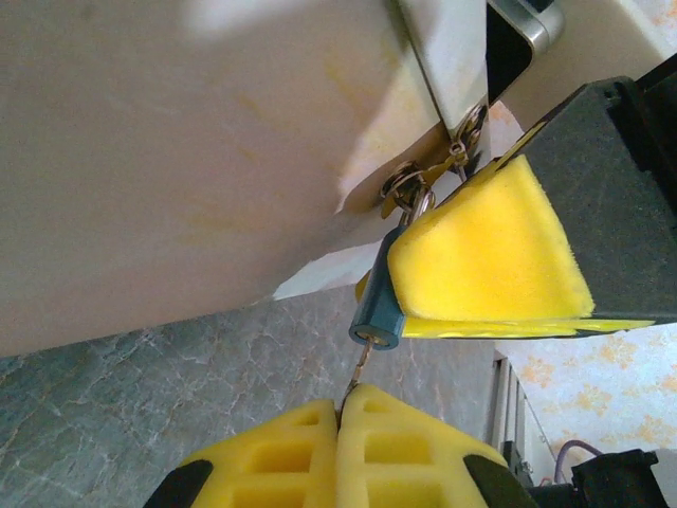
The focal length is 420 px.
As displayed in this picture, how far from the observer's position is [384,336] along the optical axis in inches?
3.54

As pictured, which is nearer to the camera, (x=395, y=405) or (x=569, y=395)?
(x=395, y=405)

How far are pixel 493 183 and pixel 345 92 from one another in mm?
39

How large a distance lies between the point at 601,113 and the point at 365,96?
65 millimetres

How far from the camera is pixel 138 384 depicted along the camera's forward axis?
15.9 cm

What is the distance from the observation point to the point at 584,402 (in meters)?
0.68

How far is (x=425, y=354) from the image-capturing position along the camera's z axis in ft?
1.36

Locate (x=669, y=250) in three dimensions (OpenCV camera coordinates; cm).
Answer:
(7.3, -0.1, 9.0)

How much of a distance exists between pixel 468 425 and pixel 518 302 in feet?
1.33

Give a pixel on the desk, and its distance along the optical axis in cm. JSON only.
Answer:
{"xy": [160, 414], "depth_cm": 16.2}

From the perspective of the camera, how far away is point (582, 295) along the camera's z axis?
80mm

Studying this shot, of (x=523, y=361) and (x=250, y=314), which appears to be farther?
(x=523, y=361)

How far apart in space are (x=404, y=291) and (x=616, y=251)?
0.149 feet

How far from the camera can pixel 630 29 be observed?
0.404 ft

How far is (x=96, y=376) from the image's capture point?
14.8 centimetres

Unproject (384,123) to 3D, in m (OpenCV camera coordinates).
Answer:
(0.009, -0.024, 0.077)

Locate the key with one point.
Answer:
(358, 373)

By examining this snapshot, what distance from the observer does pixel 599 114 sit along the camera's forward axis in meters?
0.10

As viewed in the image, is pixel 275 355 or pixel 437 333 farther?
pixel 275 355

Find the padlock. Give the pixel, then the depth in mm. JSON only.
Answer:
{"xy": [378, 315], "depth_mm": 88}
